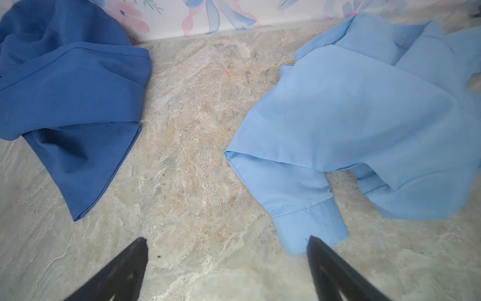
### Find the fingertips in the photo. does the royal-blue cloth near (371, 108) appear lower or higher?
The royal-blue cloth near (371, 108) is higher in the photo.

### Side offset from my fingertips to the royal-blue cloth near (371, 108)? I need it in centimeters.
To line the gripper up with the royal-blue cloth near (371, 108), it needs to move 17.6 centimeters to the right.

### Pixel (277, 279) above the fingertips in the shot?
No.

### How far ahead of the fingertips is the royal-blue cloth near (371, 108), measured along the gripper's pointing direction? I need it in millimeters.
The forward offset of the royal-blue cloth near (371, 108) from the gripper's fingertips along the gripper's axis is 139 millimeters.

